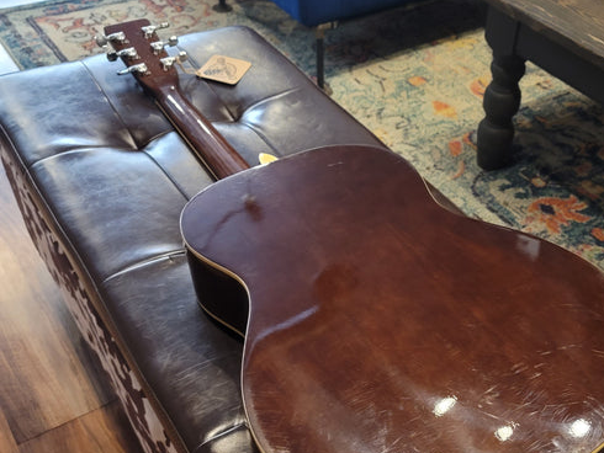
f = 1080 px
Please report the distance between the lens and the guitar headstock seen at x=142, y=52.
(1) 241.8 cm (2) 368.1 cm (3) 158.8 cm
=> 3
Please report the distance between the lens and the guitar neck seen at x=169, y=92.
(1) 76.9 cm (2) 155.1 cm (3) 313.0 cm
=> 2
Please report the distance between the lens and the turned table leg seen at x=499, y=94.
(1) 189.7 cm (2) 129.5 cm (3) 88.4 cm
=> 1
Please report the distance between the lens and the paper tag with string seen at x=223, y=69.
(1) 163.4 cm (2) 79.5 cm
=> 1
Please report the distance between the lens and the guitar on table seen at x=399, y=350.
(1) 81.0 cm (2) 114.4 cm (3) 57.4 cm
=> 2
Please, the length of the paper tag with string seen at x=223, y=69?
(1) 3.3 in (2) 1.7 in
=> 1
